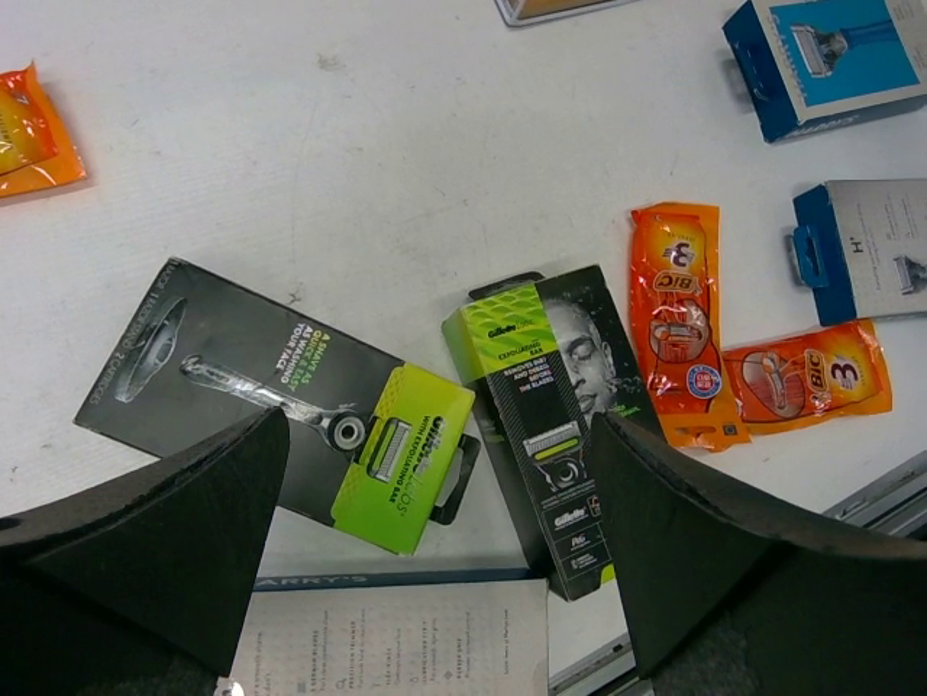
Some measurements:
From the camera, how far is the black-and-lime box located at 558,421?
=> Approximately 0.33 meters.
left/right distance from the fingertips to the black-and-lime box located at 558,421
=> Right: 0.06 meters.
